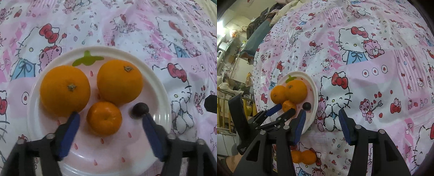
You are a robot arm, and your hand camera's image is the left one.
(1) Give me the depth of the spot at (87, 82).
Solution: 5.1in
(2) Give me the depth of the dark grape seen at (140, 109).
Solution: 6.0in
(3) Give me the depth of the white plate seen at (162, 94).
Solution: 6.2in
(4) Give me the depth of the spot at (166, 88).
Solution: 6.9in
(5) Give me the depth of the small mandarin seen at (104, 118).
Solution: 4.7in
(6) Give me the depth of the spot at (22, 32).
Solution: 6.7in
